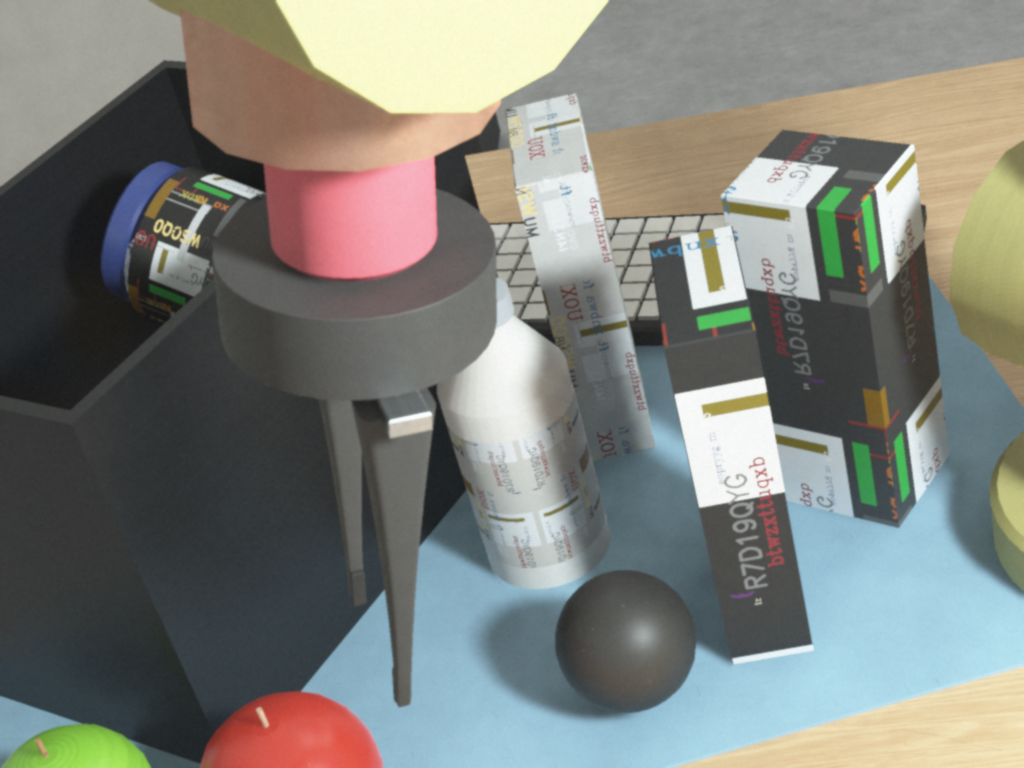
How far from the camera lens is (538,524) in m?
0.931

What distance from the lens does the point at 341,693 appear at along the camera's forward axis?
92.8 cm

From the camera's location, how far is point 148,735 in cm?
92.1

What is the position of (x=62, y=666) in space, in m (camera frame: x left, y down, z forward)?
(0.227, 0.142, 0.923)

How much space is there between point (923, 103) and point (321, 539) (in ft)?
1.920

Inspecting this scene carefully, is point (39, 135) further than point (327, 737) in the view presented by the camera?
Yes

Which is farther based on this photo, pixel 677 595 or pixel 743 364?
pixel 677 595

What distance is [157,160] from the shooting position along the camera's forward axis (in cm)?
106.6

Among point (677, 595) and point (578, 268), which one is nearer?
point (677, 595)

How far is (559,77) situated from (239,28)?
2922 millimetres

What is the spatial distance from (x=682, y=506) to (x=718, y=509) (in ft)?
0.524

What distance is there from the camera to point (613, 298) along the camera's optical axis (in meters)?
0.972

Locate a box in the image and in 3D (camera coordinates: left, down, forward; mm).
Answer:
(730, 442), at (-96, 26, 803)

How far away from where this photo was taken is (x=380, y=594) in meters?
0.983

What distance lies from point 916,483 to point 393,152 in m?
0.542

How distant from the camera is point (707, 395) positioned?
78.9 cm

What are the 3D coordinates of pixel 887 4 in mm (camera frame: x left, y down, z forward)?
(-666, -673, 3251)

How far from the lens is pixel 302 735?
0.801 meters
